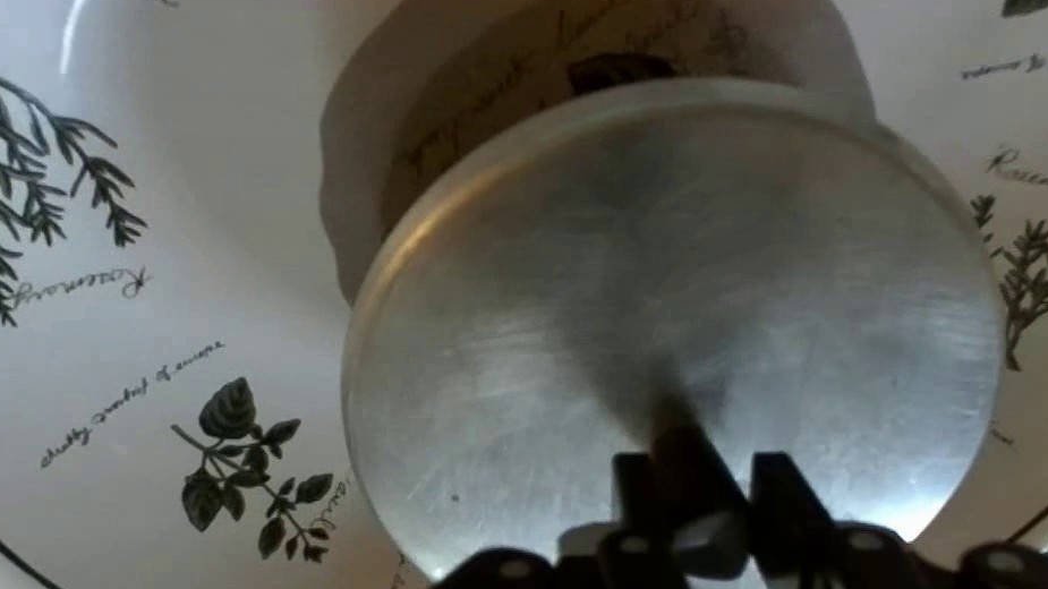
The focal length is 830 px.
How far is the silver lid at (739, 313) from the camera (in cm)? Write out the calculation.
Physical size ≈ 12.7 cm
Edges: (346, 346), (995, 292)
Size in the image = √((995 − 346)² + (346 − 292)²) = 651 px
Distance from the camera = focal length × physical size ÷ size in the image = 830 × 12.7 ÷ 651 = 16.2 cm
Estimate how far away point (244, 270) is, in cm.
22.2
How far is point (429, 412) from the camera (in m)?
0.17
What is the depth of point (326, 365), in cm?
24.8
